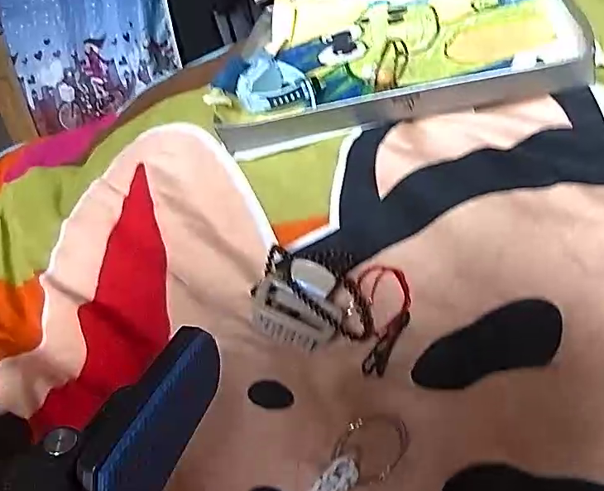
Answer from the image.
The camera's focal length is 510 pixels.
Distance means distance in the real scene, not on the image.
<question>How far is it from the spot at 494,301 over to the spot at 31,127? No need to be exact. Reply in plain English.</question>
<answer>In the real scene, the spot at 494,301 and the spot at 31,127 are separated by 1.53 metres, point to point.</answer>
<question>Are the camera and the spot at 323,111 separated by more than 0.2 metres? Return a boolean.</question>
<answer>True</answer>
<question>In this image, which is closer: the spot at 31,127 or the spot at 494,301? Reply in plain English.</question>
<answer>Of the spot at 31,127 and the spot at 494,301, the lower depth value goes to the spot at 494,301.</answer>
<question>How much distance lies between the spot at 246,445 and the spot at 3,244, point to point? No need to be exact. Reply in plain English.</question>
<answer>The vector from the spot at 246,445 to the spot at 3,244 has a length of 0.51 metres.</answer>
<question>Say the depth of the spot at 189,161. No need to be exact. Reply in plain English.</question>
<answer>From where the picture was taken, the spot at 189,161 is about 0.50 metres away.</answer>
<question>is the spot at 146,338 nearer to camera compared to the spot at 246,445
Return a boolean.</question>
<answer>False</answer>
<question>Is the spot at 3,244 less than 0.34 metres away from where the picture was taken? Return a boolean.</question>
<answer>False</answer>
